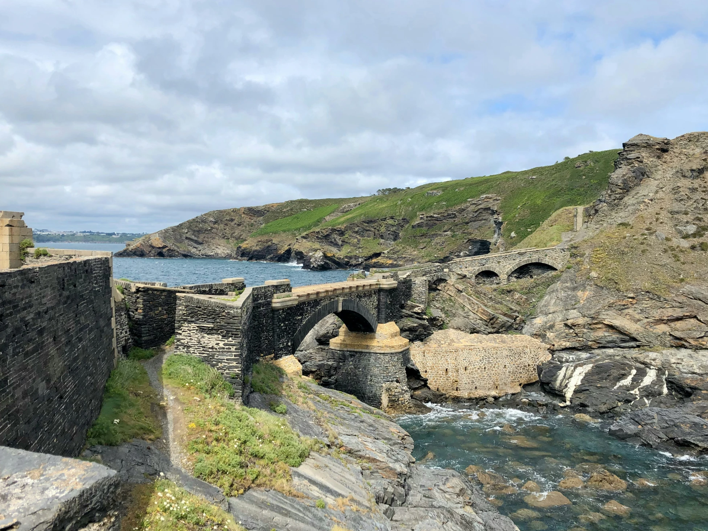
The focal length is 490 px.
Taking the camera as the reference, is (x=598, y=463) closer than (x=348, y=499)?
No

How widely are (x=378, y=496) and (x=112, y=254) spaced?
12.9m

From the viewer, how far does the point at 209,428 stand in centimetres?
1511

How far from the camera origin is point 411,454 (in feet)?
80.8

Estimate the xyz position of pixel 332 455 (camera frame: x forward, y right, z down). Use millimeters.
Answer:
(19464, -860, 7653)

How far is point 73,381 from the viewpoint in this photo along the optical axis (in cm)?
1230

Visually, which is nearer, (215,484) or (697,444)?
(215,484)

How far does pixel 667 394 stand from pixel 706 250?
1698 cm

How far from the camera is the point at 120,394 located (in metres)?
15.7

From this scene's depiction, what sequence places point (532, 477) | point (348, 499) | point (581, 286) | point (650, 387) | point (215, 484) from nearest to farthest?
point (215, 484), point (348, 499), point (532, 477), point (650, 387), point (581, 286)

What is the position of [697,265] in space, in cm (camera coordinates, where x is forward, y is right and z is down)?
(4232, 3011, 1)

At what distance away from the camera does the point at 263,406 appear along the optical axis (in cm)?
2114

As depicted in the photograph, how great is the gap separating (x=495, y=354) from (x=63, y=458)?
3708cm

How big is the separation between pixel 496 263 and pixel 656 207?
1669 cm

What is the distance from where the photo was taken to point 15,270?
31.6ft

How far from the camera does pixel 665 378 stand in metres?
34.6

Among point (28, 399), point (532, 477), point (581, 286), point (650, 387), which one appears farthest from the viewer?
point (581, 286)

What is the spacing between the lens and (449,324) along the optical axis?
148 feet

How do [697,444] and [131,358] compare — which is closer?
[131,358]

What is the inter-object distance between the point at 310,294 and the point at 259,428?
14.6 m

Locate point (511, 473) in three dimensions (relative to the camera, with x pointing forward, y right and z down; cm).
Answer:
(2594, 848, 1122)

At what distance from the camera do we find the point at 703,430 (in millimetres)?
30003

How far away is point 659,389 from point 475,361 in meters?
13.0
